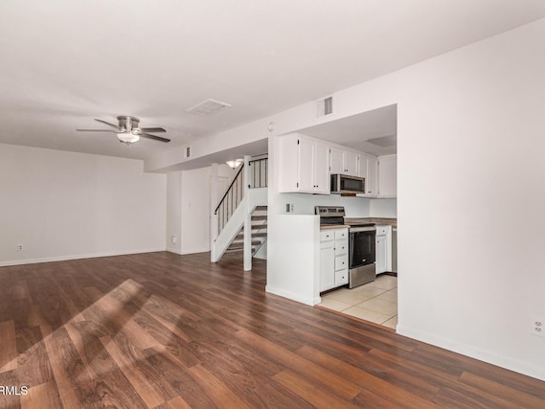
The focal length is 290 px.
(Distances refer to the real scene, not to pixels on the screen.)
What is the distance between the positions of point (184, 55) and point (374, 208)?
5.16 metres

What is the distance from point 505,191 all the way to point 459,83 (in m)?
1.01

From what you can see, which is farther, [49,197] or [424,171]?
[49,197]

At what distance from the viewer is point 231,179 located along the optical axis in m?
9.11

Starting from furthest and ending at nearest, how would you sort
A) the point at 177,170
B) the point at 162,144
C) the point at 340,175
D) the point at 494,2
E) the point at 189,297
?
1. the point at 177,170
2. the point at 162,144
3. the point at 340,175
4. the point at 189,297
5. the point at 494,2

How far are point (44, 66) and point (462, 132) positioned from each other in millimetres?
3988

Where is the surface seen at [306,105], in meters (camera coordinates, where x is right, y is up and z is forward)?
(0.46, 1.31, 3.88)

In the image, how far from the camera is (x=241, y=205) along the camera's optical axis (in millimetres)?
6241

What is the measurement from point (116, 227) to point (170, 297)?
4.62 m

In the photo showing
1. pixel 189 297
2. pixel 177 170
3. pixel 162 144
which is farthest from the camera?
pixel 177 170

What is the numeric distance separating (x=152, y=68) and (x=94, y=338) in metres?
2.72

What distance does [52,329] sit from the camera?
9.70 ft

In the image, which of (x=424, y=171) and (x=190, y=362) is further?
(x=424, y=171)

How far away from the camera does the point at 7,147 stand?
20.4ft

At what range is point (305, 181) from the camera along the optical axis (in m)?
4.30

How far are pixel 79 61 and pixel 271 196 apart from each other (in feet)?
8.99

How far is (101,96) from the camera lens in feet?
11.7

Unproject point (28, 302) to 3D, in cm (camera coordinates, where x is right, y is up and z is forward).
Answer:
(-330, -132, 386)

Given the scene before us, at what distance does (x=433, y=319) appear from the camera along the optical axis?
107 inches

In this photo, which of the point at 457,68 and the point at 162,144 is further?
the point at 162,144

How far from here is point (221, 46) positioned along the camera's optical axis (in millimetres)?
2545

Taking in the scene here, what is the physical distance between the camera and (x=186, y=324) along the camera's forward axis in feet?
10.2

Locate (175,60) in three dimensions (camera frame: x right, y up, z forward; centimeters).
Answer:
(-93, 138, 278)
